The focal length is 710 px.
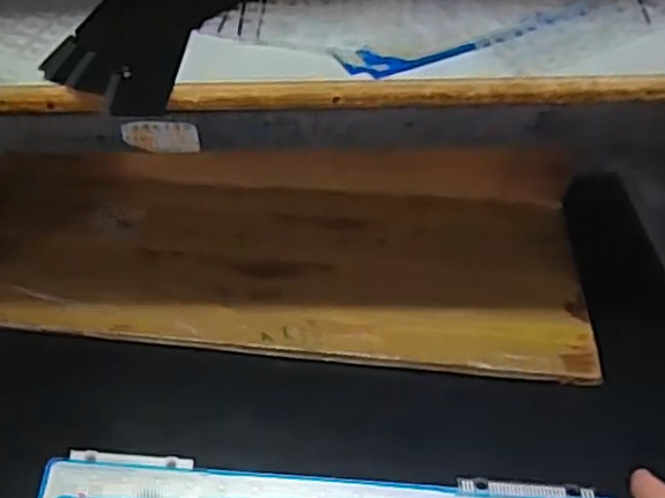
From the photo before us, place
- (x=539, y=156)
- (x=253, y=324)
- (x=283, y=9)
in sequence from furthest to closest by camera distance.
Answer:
(x=539, y=156), (x=253, y=324), (x=283, y=9)

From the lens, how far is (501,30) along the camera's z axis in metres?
0.336

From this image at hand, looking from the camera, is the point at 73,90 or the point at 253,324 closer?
the point at 73,90

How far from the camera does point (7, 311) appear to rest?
17.61 inches

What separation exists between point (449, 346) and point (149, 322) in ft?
0.617

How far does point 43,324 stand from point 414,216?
27.3 cm

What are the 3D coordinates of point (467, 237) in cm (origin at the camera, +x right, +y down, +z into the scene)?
(9.0, -0.7, 52.6)

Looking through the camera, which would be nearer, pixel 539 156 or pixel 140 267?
pixel 140 267

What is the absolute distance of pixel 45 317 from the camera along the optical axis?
0.446 meters

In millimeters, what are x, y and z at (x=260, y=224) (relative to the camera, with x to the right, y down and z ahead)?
(-54, -18, 527)

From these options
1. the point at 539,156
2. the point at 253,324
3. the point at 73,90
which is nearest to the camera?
the point at 73,90

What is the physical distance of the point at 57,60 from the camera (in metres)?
0.312

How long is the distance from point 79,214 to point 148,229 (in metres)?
0.052

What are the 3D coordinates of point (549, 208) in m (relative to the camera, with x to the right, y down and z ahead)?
(0.144, -0.026, 0.528)

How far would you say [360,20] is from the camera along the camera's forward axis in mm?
334

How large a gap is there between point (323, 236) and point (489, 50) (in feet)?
0.744

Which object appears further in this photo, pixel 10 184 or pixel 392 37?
pixel 10 184

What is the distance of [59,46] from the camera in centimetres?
32.0

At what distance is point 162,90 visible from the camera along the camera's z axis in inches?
11.96

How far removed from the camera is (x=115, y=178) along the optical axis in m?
0.508

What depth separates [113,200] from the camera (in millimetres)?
506

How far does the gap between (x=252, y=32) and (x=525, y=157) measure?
0.266m

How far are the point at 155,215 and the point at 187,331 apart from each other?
109 millimetres
